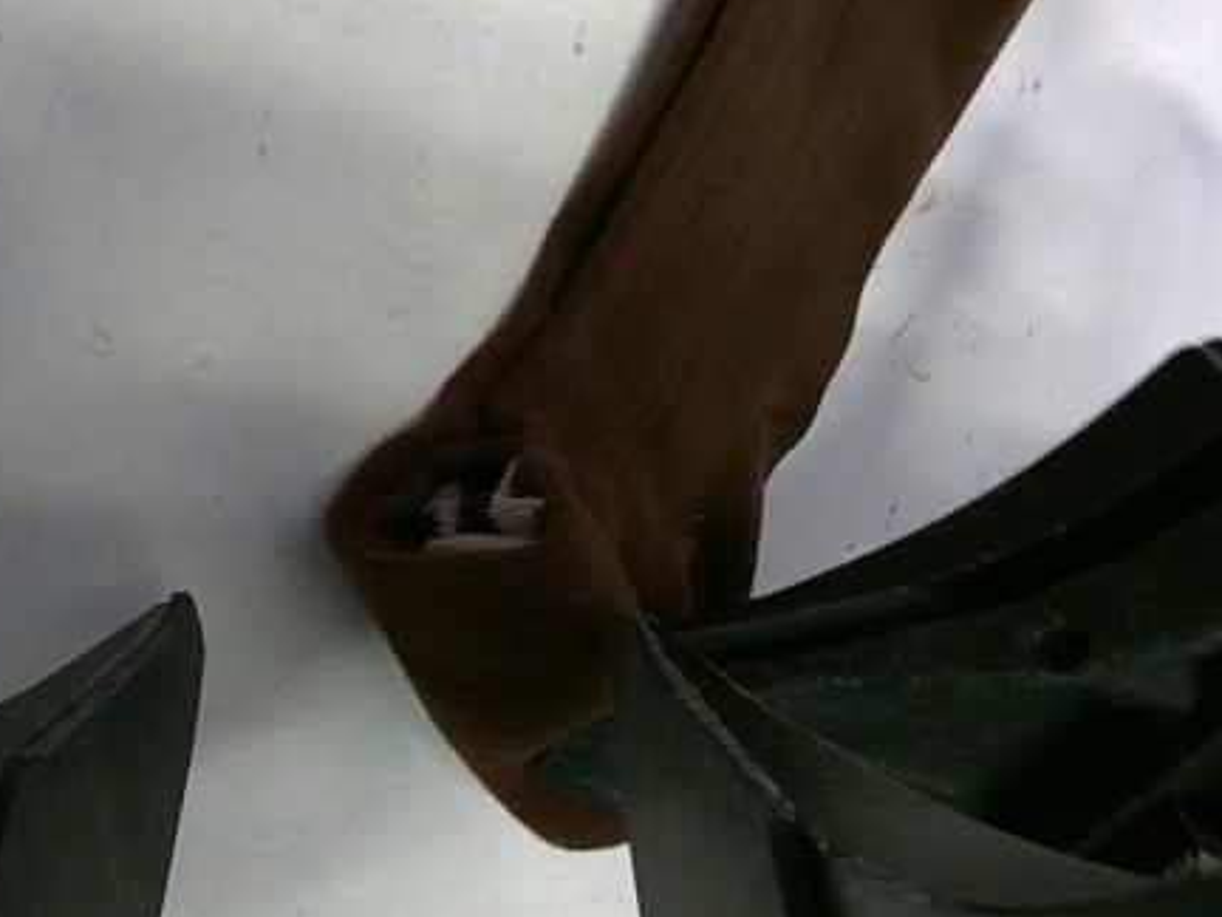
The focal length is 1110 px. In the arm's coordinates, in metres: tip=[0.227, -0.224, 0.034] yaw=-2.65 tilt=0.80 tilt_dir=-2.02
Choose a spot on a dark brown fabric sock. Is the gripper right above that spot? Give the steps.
Dark brown fabric sock: pixel (666, 352)
Going straight down, the gripper lands at: (302, 561)
Error right in the image ≈ 0.071 m
Error up in the image ≈ 0.021 m
Image right, in the arm's axes = (cos(yaw), sin(yaw)) = (cos(-2.65), sin(-2.65)) = (-0.882, -0.472)
Image up, in the arm's axes = (-sin(yaw), cos(yaw)) = (0.472, -0.882)
Move = error right · image right + error up · image up = 0.071 · (-0.882, -0.472) + 0.021 · (0.472, -0.882) = (-0.053, -0.052) m
Goal = tip + move = (0.227, -0.224) + (-0.053, -0.052) = (0.174, -0.276) m
Distance to move = √((-0.053)² + (-0.052)²) = 0.074 m
Lined up (within 0.02 m)? 0.074 ≥ 0.02, so no
